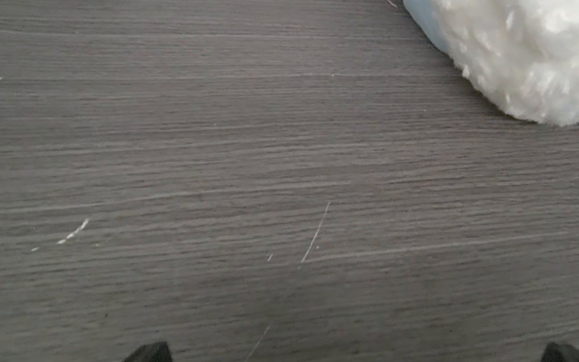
[request] Which has the larger depth value, the spot at (364,18) or the spot at (377,215)?
[reply] It would be the spot at (364,18).
[request] Looking at this photo, is the spot at (482,321) farther from the camera than the spot at (304,175)? Yes or no?
[reply] No
[request] Depth reading at the spot at (31,268), in centimetres?
[reply] Estimated at 16.4 centimetres.
[request] Please estimate how far the spot at (304,175) lies from the spot at (196,172). In centimetres, please.
[reply] 4.6 centimetres
[request] Note to self: check how much farther the spot at (196,172) is from the camera than the spot at (532,51). In centimetres, please.
[reply] It's 5.1 centimetres deeper.
